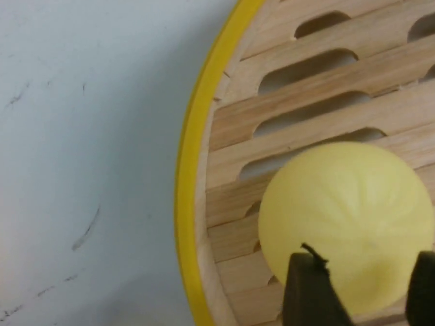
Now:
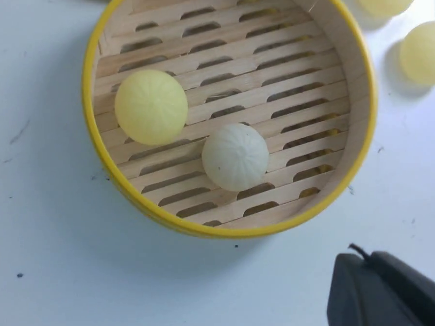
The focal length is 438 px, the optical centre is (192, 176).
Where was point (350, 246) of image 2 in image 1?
out of view
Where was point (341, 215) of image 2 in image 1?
out of view
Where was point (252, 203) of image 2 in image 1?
out of view
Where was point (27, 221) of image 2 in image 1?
out of view
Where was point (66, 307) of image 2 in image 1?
out of view
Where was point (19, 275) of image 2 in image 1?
out of view
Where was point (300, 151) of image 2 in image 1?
out of view
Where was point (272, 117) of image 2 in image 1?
out of view
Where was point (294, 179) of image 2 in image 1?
out of view
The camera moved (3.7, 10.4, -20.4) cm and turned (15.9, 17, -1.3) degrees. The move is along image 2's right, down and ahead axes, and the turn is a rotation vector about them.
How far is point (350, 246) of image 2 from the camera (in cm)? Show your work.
Same point in image 1: out of view, so can't triangulate
Estimated depth: about 38.9 cm
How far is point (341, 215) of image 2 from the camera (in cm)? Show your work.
Same point in image 1: out of view, so can't triangulate
Estimated depth: about 39.4 cm
